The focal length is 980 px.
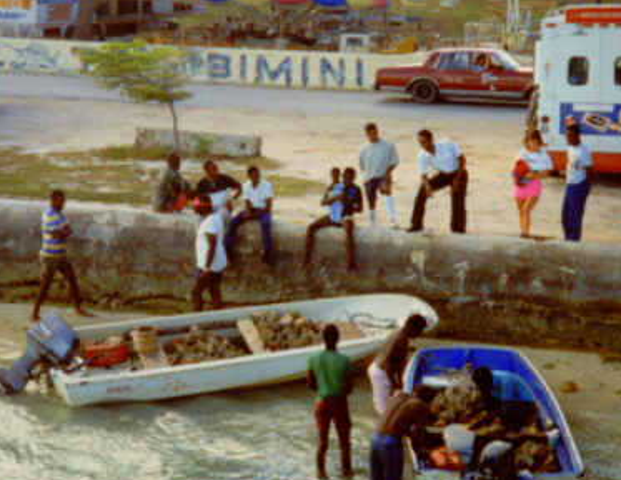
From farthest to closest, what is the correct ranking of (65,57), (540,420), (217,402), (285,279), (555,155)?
(65,57), (555,155), (285,279), (217,402), (540,420)

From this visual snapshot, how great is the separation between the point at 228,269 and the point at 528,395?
555cm

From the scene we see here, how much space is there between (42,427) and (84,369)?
84 cm

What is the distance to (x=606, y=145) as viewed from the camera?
17159 mm

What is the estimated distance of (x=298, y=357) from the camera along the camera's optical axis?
1139 centimetres

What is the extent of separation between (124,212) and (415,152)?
24.6 feet

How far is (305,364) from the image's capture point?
11528mm

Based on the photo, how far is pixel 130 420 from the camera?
11.2 metres

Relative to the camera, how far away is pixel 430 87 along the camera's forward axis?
2788cm

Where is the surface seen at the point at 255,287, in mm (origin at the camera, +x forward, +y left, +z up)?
(14332, 770, -680)

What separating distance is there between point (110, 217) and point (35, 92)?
55.3 feet

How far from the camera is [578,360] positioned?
1265 centimetres

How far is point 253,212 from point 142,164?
255 inches

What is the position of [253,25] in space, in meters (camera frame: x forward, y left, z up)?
(40.83, 2.29, 8.84)

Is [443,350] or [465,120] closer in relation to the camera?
[443,350]

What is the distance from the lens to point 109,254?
14910 mm

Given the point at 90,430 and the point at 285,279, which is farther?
the point at 285,279

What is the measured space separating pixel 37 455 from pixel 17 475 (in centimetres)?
40

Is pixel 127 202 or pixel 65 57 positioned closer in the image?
pixel 127 202

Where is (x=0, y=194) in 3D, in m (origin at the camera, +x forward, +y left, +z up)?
(17.22, 5.15, 0.78)

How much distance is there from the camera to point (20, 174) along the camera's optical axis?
18665mm

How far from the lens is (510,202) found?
53.7 ft

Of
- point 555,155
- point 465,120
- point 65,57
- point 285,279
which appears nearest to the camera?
point 285,279
